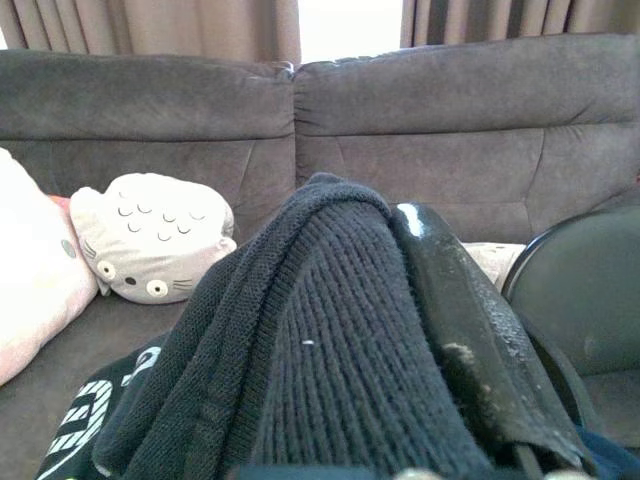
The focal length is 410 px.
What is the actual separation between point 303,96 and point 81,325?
2.195ft

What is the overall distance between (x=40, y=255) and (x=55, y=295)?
0.070m

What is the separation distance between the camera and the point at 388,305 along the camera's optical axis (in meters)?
0.061

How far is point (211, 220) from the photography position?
759mm

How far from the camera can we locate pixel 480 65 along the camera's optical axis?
92.7cm

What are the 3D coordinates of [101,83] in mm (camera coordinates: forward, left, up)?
(928, 503, 344)

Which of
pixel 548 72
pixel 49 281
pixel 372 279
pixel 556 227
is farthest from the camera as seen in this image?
pixel 548 72

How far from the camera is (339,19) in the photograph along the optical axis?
1163 millimetres

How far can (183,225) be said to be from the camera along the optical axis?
74.2cm

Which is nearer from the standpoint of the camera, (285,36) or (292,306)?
(292,306)

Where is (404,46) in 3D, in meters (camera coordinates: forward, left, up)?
(1.154, -0.239, 0.532)

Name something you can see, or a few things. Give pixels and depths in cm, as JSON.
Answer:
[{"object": "black knit garment", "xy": [320, 331], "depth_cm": 6.1}]

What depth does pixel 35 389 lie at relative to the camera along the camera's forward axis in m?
0.616

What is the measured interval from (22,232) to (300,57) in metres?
0.846

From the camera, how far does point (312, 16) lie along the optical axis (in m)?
1.158

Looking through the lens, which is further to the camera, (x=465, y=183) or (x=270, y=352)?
(x=465, y=183)

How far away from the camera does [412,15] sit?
44.16 inches

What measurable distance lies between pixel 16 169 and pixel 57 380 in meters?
0.405
